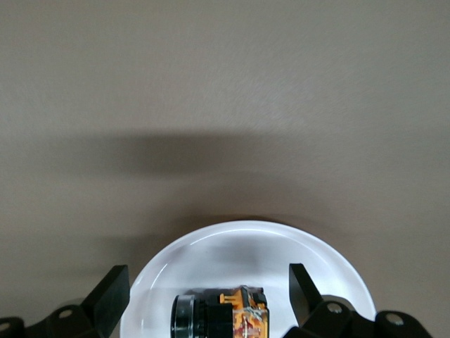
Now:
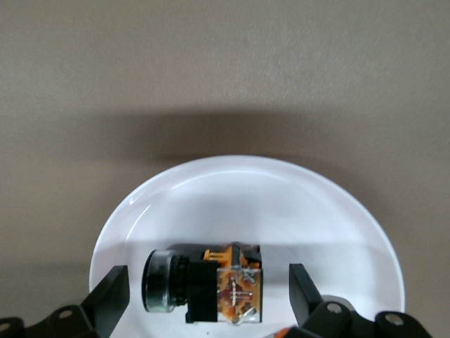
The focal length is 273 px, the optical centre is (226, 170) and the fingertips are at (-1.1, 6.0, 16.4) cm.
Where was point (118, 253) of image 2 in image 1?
[144, 300]
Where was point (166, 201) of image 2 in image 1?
[184, 254]
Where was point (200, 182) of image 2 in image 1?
[213, 239]
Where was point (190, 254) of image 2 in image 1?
[208, 298]
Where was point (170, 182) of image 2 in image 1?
[189, 239]
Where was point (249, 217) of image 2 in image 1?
[254, 265]
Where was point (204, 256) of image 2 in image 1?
[220, 300]
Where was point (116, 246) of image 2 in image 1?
[142, 293]
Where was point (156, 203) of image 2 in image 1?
[176, 257]
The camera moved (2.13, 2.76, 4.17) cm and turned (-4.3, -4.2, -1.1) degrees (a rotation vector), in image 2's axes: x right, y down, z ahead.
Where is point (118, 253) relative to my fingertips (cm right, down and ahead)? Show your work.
In image 1: (144, 300)
Lens distortion: small
Without the rotation = (144, 300) rotated by (4.3, 4.2, 1.1) degrees = (165, 272)
Parallax in x = 165 − 118 = 47 px
Pixels from centre = 165 − 226 = -61 px
Depth = (focal length × move right − pixels from centre × move ahead) ÷ parallax = (273 × 2.13 − (-61) × 4.17) ÷ 47 = (581.49 − (-254.37)) ÷ 47 = 835.86 ÷ 47 = 17.8 cm
Right of the camera = (x − centre x) × depth ÷ focal length = (118 − 226) × 17.8 ÷ 273 = -7.0 cm
Down from the camera = (y − centre y) × depth ÷ focal length = (253 − 170) × 17.8 ÷ 273 = 5.4 cm
Offset = (right, down, depth) − fingertips = (-7.0, 5.4, 17.8) − (-1.1, 6.0, 16.4) = (-5.9, -0.6, 1.4) cm
Is that point where the fingertips would close? no
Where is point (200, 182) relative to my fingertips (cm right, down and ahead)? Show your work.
In image 1: (213, 239)
Lens distortion: small
Without the rotation = (213, 239) rotated by (4.3, 4.2, 1.1) degrees = (232, 217)
Parallax in y = 217 − 182 = 35 px
Pixels from centre = 217 − 170 = 47 px
Depth = (focal length × move down − pixels from centre × move ahead) ÷ parallax = (273 × 2.76 − 47 × 4.17) ÷ 35 = (753.48 − 195.99) ÷ 35 = 557.49 ÷ 35 = 15.9 cm
Right of the camera = (x − centre x) × depth ÷ focal length = (200 − 226) × 15.9 ÷ 273 = -1.5 cm
Down from the camera = (y − centre y) × depth ÷ focal length = (182 − 170) × 15.9 ÷ 273 = 0.7 cm
Offset = (right, down, depth) − fingertips = (-1.5, 0.7, 15.9) − (-1.1, 6.0, 16.4) = (-0.4, -5.3, -0.5) cm
Is that point where the fingertips would close? no
